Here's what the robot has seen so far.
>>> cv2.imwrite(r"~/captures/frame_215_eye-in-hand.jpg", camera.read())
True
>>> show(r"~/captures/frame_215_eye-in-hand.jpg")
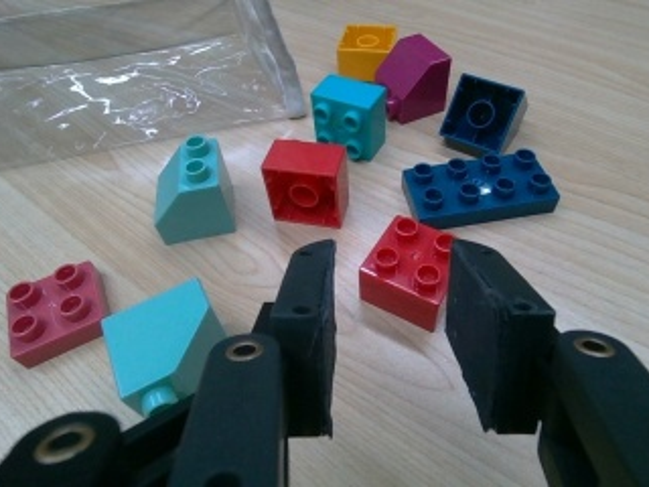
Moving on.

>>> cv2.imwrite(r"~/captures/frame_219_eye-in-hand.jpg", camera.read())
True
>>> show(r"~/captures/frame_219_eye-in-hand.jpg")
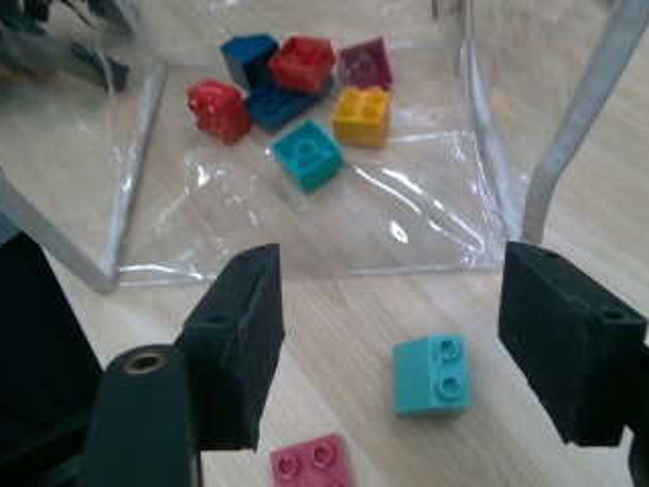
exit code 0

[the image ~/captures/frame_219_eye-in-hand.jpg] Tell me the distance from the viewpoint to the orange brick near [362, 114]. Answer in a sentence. The orange brick near [362, 114] appears at a camera distance of 27.4 centimeters.
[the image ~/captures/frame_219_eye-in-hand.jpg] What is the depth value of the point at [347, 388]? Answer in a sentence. From the look of it, the point at [347, 388] is 21.7 centimeters from the camera.
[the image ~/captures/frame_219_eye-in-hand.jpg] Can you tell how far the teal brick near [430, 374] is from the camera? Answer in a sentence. Along the camera's viewing axis, the teal brick near [430, 374] is 18.6 centimeters out.
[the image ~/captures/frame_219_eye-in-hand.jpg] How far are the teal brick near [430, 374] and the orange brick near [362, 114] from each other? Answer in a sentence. The distance of the teal brick near [430, 374] from the orange brick near [362, 114] is about 16.4 centimeters.
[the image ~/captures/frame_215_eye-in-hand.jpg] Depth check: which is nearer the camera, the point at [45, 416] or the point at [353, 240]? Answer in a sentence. Out of the point at [45, 416] and the point at [353, 240], closest to the camera is the point at [45, 416].
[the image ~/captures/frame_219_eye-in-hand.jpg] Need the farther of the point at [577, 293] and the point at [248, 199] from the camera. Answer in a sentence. When the point at [577, 293] and the point at [248, 199] are compared by camera distance, the farther is the point at [248, 199].
